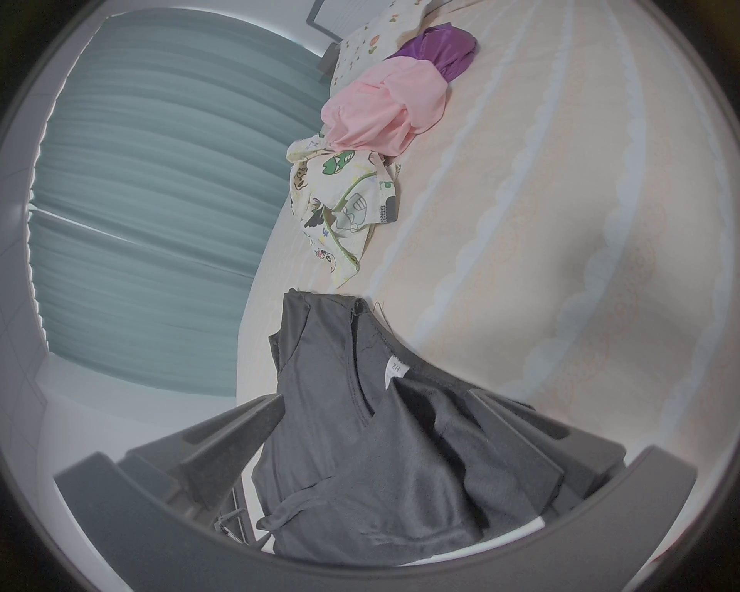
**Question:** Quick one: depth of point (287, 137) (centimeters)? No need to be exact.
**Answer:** 111 centimeters, roughly.

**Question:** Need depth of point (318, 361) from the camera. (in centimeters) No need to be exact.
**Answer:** 24 centimeters from the camera.

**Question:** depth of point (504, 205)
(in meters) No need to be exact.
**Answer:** About 0.12 meters.

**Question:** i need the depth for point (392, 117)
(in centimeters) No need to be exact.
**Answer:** It's 19 centimeters away.

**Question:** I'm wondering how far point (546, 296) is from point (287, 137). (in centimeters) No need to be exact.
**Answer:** About 165 centimeters, straight-line.

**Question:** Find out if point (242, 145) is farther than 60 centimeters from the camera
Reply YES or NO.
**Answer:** YES.

